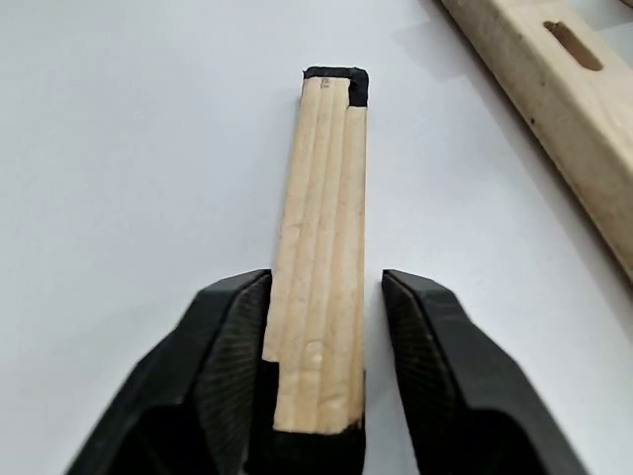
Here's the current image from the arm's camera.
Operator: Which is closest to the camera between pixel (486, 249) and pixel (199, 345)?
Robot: pixel (199, 345)
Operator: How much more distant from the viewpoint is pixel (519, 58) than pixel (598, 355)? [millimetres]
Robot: 33
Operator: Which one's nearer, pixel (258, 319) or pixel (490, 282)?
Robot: pixel (258, 319)
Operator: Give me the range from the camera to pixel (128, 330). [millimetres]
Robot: 95
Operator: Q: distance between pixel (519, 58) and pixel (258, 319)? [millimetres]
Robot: 147
